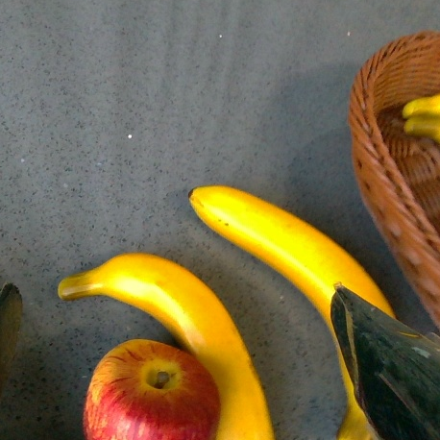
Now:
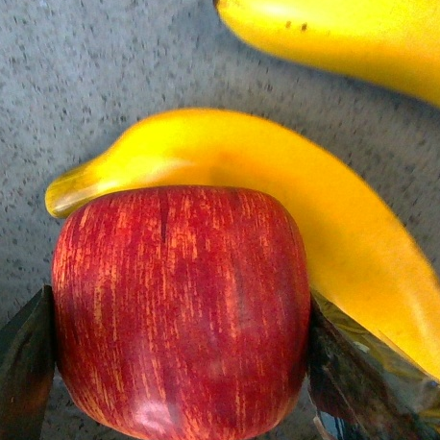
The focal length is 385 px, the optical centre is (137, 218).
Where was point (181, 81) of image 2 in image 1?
[161, 229]
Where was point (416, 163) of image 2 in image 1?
[276, 312]
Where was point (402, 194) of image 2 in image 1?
[264, 327]
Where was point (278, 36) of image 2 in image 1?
[215, 223]
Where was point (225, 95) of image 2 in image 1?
[183, 244]
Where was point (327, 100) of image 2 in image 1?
[237, 263]
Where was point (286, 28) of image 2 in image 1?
[219, 221]
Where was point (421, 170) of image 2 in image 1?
[278, 316]
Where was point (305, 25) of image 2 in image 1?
[227, 223]
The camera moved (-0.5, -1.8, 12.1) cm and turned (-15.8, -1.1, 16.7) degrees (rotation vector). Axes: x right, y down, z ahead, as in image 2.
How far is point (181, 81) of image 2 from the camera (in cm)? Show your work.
In image 1: (161, 229)
Lens distortion: small
Corrected for the turn = (161, 229) rotated by (15.8, 1.1, -16.7) degrees = (156, 113)
Shift in y = 113 - 81 = 32 px
Pixels from centre = 113 - 218 = -105 px
Depth = (focal length × move down - pixels from centre × move ahead) / shift = (385 × (-1.8) - (-105) × 12.1) / 32 = (-693 - (-1270.5)) / 32 = 577.5 / 32 = 18.0 cm
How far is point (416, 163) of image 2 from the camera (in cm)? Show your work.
In image 1: (276, 312)
Lens distortion: small
Corrected for the turn = (276, 312) rotated by (15.8, 1.1, -16.7) degrees = (288, 161)
Shift in x = 288 - 416 = -128 px
Pixels from centre = 288 - 137 = 151 px
Depth = (focal length × move right - pixels from centre × move ahead) / shift = (385 × (-0.5) - 151 × 12.1) / (-128) = (-192.5 - 1827.1) / (-128) = -2019.6 / (-128) = 15.8 cm
